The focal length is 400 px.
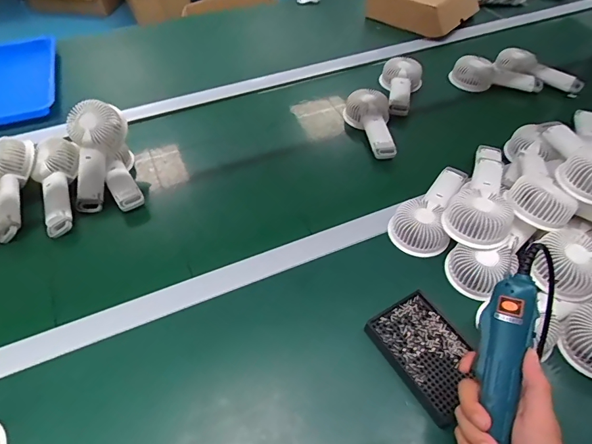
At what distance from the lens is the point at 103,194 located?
2.085 feet

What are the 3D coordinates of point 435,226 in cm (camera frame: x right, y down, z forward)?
(19.8, 0.6, 57.1)

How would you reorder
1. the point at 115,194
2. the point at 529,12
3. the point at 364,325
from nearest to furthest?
the point at 364,325 < the point at 115,194 < the point at 529,12

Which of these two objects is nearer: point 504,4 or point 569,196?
point 569,196

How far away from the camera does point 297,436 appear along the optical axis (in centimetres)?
43.5

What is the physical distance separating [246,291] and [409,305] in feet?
0.695

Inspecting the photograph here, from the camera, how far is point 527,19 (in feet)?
3.571

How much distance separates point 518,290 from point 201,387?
34.9cm

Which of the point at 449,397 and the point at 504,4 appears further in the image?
the point at 504,4

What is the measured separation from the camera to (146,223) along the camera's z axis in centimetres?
62.9

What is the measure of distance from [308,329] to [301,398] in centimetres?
8.3

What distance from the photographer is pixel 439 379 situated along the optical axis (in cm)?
45.5

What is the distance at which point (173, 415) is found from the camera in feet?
1.469

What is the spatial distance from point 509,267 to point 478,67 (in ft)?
1.646

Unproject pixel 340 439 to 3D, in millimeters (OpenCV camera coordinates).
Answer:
(47, 233, 432)

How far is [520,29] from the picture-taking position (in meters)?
1.103

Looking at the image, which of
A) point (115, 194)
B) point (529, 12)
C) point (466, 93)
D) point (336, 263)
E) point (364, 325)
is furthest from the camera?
point (529, 12)

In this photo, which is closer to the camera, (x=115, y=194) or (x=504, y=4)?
(x=115, y=194)

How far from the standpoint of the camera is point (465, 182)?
0.640m

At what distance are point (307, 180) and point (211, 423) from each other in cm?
47.8

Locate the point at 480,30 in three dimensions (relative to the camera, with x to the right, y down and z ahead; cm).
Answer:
(47.0, -48.7, 102.8)

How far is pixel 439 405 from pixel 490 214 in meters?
0.249

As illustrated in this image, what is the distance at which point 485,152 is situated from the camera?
66.4cm
